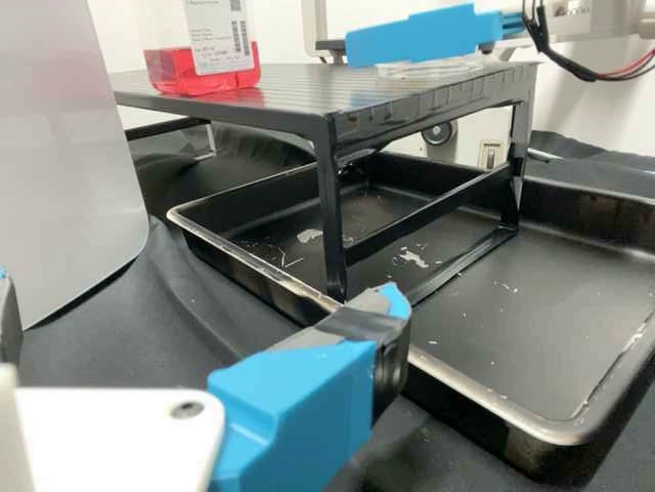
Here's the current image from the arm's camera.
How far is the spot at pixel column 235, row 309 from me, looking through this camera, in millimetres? 341 millimetres
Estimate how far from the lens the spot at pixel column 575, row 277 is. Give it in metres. 0.337 metres
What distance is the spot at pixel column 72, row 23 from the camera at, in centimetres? 32.9 centimetres
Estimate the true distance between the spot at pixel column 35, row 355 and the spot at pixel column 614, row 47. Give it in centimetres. 72.3 centimetres
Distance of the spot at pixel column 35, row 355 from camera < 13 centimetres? No
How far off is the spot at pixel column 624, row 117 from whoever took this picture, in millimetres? 622 millimetres
